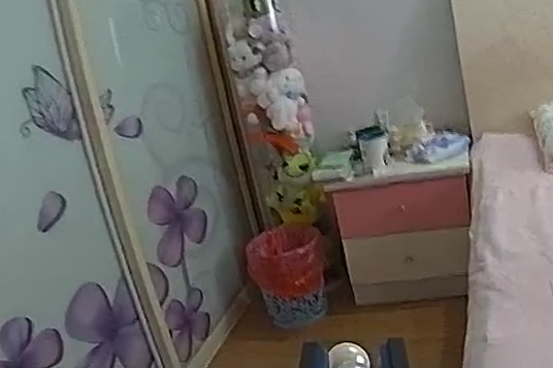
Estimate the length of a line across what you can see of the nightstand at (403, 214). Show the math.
Physical size ≈ 46.4 cm
Edge pixels: (396, 163), (415, 298)
Size in pixels = √((415 − 396)² + (298 − 163)²) = 136 px
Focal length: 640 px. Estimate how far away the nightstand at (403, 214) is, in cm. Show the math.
Distance from the camera = focal length × physical size / size in pixels = 640 × 46.4 / 136 = 218.4 cm
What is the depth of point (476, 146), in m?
2.070
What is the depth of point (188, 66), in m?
2.129
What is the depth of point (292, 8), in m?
2.254
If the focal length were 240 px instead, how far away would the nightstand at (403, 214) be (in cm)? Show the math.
Distance from the camera = focal length × physical size / size in pixels = 240 × 46.4 / 136 = 81.9 cm
